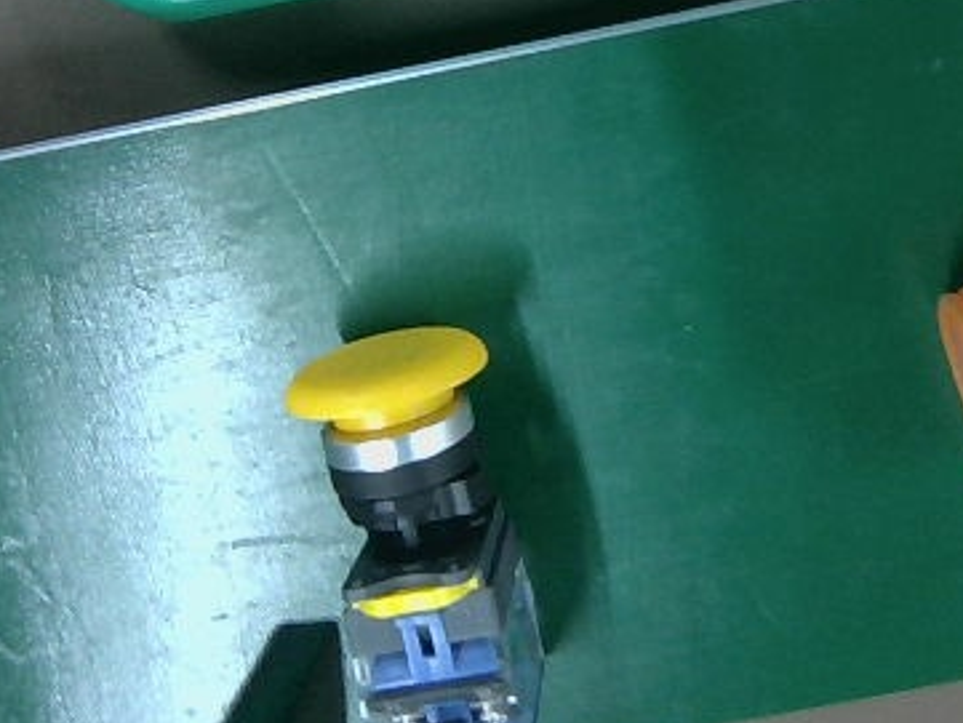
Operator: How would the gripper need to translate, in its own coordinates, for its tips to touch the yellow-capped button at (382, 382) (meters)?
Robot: 0.06 m to the left, then 0.01 m up, then 0.07 m forward.
